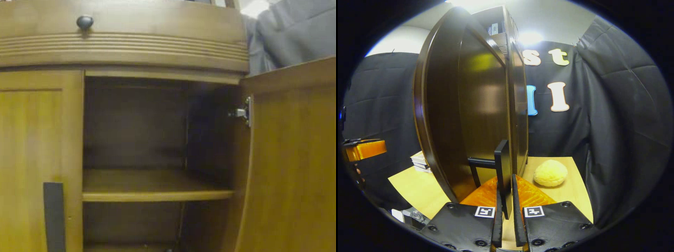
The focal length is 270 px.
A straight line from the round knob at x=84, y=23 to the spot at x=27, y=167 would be 287 mm long.
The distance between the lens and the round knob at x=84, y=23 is 396 mm.
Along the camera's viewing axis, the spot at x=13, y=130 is 374 mm out.
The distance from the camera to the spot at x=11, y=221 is 374 mm.
